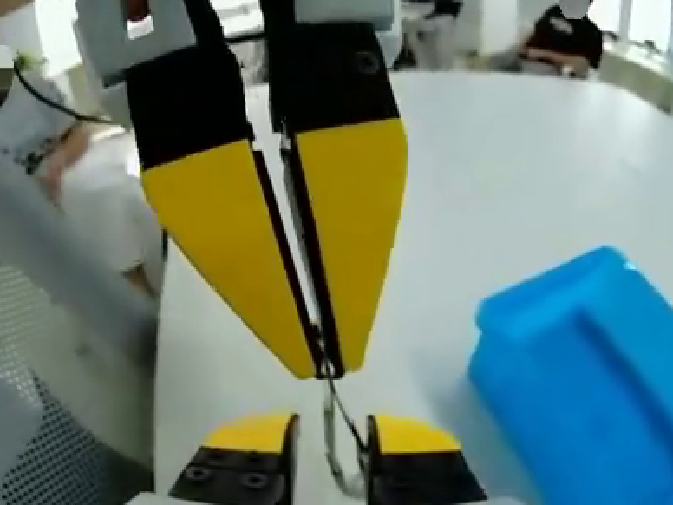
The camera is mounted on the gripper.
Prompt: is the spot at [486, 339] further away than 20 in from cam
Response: no

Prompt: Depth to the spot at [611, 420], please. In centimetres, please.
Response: Estimated at 15.5 cm.

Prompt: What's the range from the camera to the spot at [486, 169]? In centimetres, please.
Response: 37.5 cm.

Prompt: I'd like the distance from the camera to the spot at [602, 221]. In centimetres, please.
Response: Looks like 30.2 cm.

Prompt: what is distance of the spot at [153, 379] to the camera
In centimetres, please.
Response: Roughly 21.6 cm.

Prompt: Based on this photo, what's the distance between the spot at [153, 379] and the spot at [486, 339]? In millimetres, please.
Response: About 208 mm apart.

